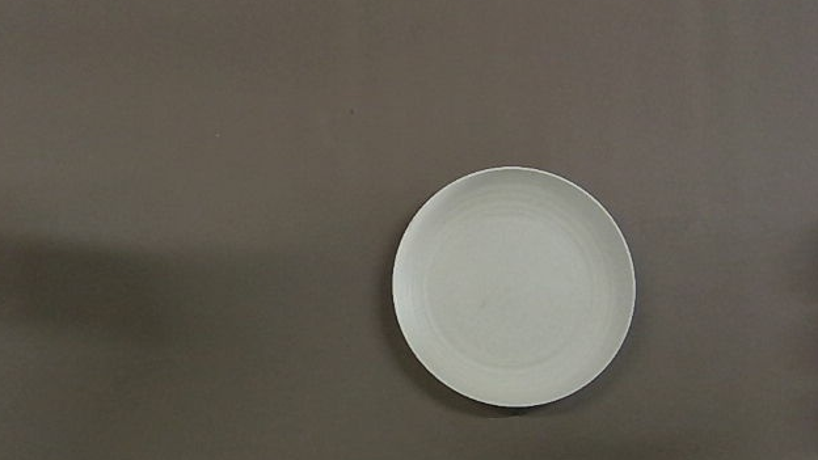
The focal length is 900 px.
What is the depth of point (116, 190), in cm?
87.5
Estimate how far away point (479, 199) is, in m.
0.858
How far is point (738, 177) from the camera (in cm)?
87.4
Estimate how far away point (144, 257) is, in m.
0.867
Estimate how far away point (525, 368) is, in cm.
84.6
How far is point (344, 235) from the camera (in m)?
0.870
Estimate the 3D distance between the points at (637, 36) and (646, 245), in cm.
21.1
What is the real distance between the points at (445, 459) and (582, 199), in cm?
27.7
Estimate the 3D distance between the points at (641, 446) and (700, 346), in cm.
11.1
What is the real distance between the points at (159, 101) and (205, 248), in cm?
15.3
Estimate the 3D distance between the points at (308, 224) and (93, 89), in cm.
25.2
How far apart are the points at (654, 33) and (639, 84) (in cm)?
5.5
